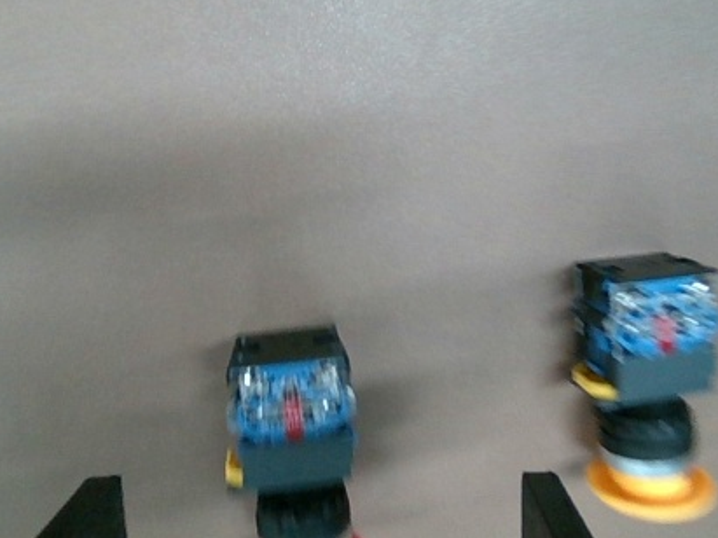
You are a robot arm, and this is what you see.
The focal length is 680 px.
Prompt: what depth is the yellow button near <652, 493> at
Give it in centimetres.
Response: approx. 21.1cm

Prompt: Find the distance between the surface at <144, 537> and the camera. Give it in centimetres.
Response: approx. 22.8cm

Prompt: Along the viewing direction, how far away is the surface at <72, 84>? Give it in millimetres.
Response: approx. 189mm

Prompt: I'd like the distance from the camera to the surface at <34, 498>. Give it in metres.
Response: approx. 0.220m

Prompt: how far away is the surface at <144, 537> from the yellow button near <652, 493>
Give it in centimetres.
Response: approx. 16.5cm

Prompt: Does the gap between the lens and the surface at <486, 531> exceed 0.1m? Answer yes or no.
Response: yes

